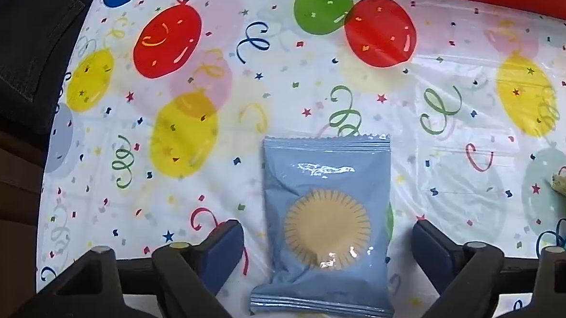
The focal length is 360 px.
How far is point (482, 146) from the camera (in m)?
0.176
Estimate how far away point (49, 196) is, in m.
0.166
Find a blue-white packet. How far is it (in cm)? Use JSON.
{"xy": [327, 188], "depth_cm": 16.2}
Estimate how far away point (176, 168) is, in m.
0.172
